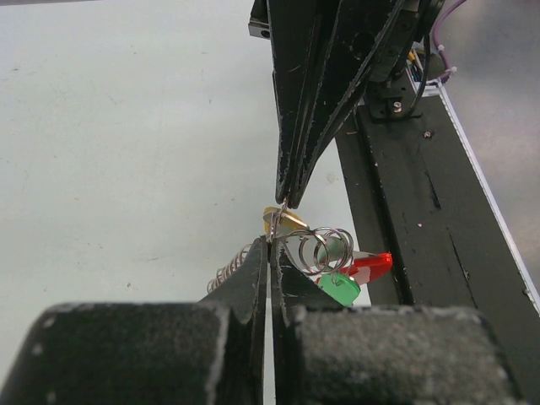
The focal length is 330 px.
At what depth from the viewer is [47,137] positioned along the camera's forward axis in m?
0.431

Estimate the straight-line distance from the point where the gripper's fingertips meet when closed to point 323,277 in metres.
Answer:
0.083

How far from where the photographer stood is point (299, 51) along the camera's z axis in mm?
143

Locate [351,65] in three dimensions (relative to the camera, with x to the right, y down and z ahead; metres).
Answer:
(0.033, -0.059, 0.138)

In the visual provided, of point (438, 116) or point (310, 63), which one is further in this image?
point (438, 116)

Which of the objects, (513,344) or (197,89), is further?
(197,89)

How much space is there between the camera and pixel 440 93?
1.505ft

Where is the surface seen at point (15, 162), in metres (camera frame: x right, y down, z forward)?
(-0.324, -0.054, 0.411)

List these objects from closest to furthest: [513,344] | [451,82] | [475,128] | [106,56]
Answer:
1. [513,344]
2. [475,128]
3. [451,82]
4. [106,56]

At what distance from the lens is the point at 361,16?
12.9 centimetres

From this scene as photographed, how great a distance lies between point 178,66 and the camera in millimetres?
495

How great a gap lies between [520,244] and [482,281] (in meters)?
0.068

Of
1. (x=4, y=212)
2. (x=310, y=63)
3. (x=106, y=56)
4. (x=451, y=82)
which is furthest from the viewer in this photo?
(x=106, y=56)

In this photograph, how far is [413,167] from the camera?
0.404 metres

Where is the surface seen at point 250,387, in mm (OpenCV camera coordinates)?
(-4, 34, 62)

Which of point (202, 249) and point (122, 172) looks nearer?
point (202, 249)

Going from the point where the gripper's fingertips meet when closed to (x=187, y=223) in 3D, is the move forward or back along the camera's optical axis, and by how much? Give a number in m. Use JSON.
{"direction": "forward", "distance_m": 0.225}

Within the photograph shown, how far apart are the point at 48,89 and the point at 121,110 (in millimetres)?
122

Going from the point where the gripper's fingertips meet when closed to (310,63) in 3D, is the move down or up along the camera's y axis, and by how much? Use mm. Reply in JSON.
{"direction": "up", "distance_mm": 79}

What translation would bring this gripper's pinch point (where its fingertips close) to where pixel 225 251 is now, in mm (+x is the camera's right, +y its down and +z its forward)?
(-49, 32, 209)

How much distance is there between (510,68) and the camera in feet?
1.586

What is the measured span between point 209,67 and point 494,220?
0.430 metres

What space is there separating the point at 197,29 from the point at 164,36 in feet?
0.174

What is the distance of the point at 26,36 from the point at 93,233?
1.293 feet

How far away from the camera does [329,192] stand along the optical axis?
39.0 cm

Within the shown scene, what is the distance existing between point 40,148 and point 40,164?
0.025 m

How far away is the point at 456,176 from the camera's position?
39.7cm
